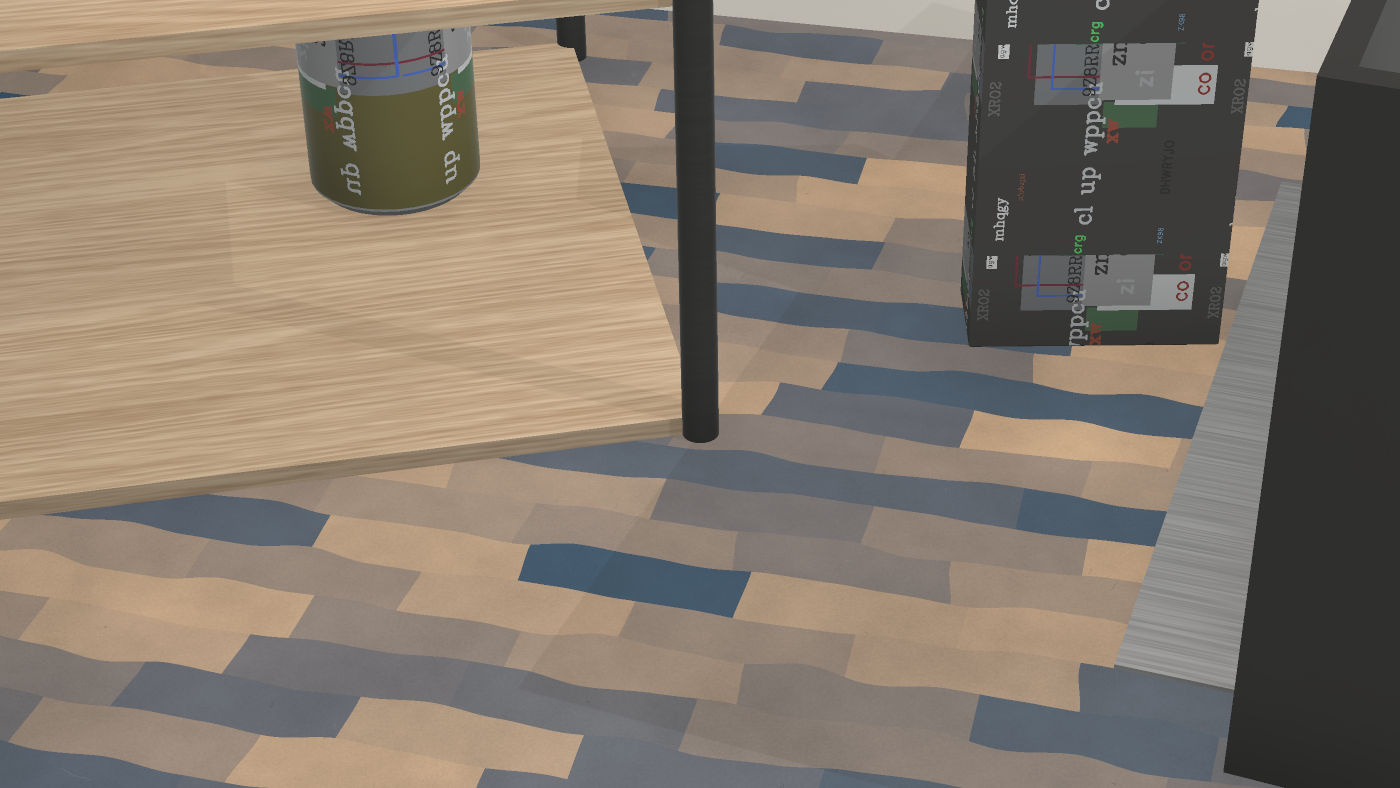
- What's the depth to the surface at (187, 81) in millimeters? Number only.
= 1071
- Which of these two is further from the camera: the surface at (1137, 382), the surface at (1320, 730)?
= surface at (1137, 382)
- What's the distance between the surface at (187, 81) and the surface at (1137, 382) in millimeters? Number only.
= 430
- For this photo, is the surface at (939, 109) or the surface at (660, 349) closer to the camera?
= surface at (660, 349)
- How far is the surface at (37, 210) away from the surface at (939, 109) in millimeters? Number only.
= 365
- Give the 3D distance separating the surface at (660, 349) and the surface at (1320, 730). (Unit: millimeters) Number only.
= 289
